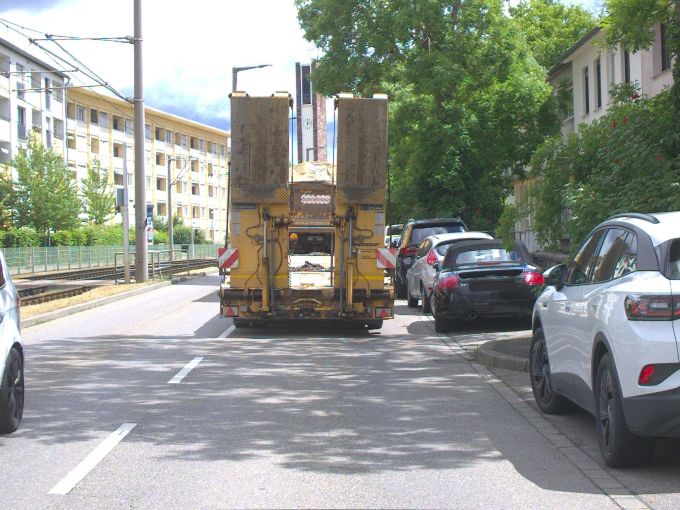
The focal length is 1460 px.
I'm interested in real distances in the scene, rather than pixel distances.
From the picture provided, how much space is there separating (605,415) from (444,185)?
37.6 meters

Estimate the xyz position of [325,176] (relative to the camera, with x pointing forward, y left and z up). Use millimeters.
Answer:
(31773, 317, 1708)

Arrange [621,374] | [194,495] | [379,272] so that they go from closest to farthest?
[194,495] < [621,374] < [379,272]

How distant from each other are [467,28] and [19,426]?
40.0 meters

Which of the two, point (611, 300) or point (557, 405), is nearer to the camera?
point (611, 300)

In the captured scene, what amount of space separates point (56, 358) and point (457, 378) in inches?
201

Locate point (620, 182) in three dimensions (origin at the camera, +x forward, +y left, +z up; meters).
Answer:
(15.74, -3.03, 0.77)

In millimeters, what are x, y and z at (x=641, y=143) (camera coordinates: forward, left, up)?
(16444, -3403, 1253)

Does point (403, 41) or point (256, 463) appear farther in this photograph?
point (403, 41)

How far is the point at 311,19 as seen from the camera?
47.7 metres

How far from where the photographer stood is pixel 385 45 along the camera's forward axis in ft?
144

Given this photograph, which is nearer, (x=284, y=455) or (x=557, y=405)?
(x=284, y=455)

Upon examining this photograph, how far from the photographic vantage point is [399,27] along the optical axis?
4484cm

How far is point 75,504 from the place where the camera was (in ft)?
26.7

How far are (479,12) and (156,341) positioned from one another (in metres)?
24.8

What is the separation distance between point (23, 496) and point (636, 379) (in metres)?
3.68

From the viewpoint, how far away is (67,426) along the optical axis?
11.5m

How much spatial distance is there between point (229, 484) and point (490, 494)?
1620mm

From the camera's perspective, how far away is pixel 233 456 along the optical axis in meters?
9.94

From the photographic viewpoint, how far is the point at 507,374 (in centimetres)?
1553

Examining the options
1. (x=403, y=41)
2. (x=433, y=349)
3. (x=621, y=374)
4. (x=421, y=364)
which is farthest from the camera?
(x=403, y=41)

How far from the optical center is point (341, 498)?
8.45 metres

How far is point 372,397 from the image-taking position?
1357 centimetres
